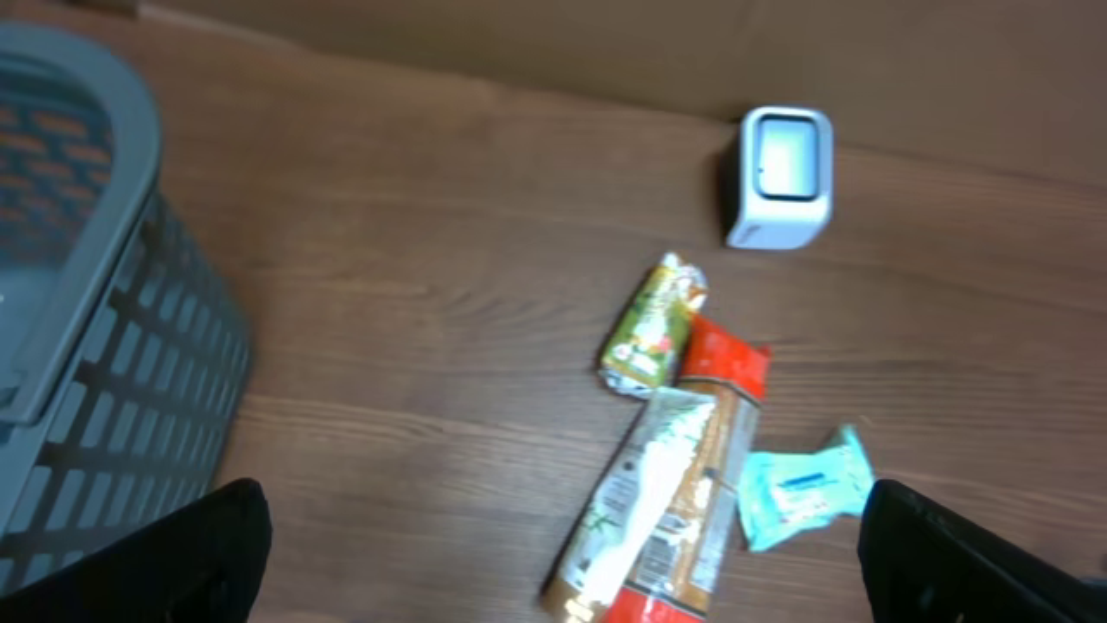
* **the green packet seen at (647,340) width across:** 6.2 cm
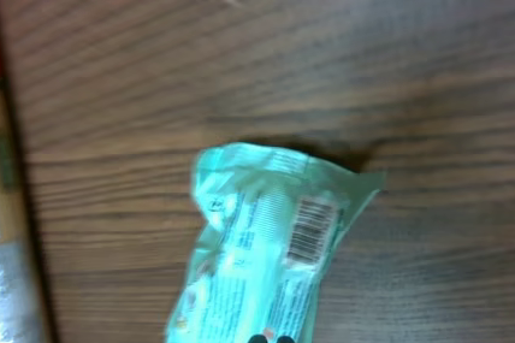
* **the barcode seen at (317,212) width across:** 1.3 cm
